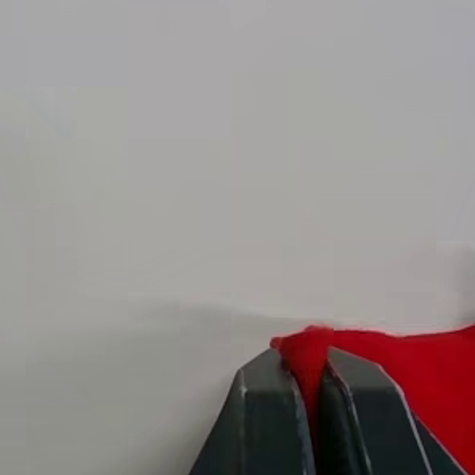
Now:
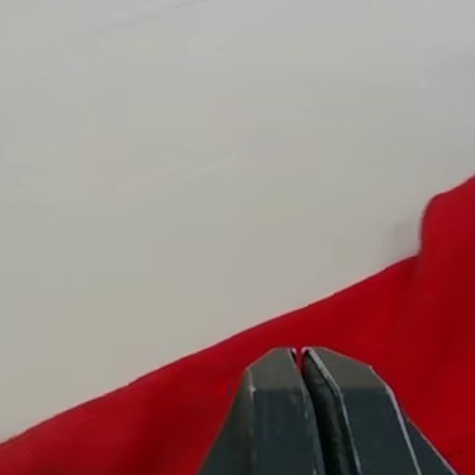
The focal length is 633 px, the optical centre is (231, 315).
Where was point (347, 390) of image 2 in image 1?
on the gripper
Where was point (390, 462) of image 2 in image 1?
on the gripper
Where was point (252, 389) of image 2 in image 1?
on the gripper
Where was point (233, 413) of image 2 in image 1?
on the gripper
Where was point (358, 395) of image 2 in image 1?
on the gripper
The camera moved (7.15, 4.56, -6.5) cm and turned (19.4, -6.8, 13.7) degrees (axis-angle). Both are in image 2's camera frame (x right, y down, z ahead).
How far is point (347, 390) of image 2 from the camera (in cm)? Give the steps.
In image 1: it moves with the camera, so can't triangulate
Estimated depth ≈ 7.5 cm
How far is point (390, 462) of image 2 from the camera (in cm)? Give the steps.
In image 1: it moves with the camera, so can't triangulate
Estimated depth ≈ 6.6 cm
